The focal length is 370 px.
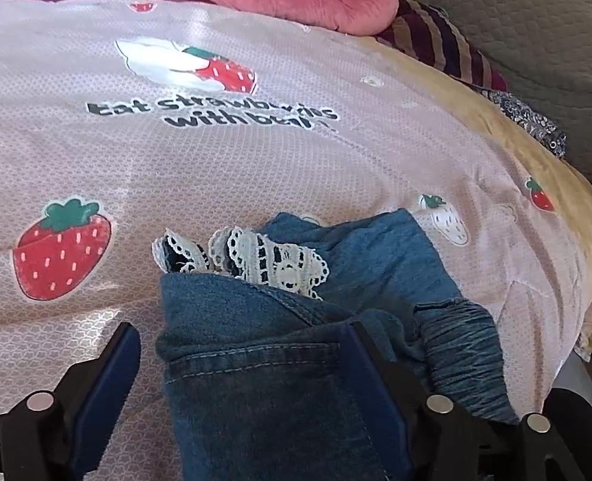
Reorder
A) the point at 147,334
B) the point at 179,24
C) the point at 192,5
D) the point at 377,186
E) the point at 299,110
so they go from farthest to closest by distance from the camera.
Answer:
1. the point at 192,5
2. the point at 179,24
3. the point at 299,110
4. the point at 377,186
5. the point at 147,334

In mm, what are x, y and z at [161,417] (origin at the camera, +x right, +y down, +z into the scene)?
(-54, 75, 135)

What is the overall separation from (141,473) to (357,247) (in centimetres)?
15.9

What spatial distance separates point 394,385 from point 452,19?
1.557m

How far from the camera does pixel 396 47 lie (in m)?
0.945

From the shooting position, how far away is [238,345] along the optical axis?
0.380 ft

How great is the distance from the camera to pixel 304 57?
19.43 inches

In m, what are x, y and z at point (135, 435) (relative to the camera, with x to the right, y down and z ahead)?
(-0.062, 0.080, 0.124)

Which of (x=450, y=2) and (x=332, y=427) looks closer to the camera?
(x=332, y=427)

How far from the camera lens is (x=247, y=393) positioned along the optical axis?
0.108m

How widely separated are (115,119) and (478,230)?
0.333 meters

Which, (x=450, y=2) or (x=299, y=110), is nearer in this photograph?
(x=299, y=110)

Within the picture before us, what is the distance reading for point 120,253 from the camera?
0.184 m

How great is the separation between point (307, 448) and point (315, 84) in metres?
0.421

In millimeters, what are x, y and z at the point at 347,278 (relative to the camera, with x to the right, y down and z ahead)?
(27, 20, 194)

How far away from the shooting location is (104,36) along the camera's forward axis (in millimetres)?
347

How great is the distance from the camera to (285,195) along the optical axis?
0.867 ft

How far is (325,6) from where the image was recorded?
0.780 meters

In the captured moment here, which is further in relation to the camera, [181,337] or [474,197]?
[474,197]

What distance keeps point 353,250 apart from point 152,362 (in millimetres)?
122

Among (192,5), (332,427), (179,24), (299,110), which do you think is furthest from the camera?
(192,5)

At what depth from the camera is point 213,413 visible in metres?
0.102

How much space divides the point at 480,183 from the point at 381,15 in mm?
779
